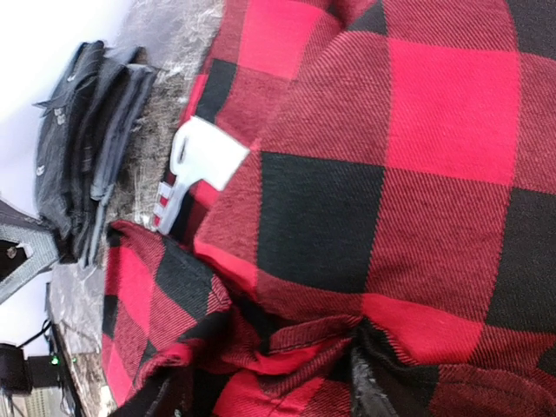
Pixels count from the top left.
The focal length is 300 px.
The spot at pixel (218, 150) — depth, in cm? 13.9 centimetres, roughly.
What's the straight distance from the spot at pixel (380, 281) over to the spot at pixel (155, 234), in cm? It's about 11.1 centimetres.
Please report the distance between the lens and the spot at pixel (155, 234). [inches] Looks like 5.7 inches.
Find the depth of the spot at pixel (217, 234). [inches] 4.4 inches.
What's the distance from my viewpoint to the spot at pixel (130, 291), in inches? Close to 6.3 inches.
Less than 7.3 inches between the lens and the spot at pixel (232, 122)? Yes.
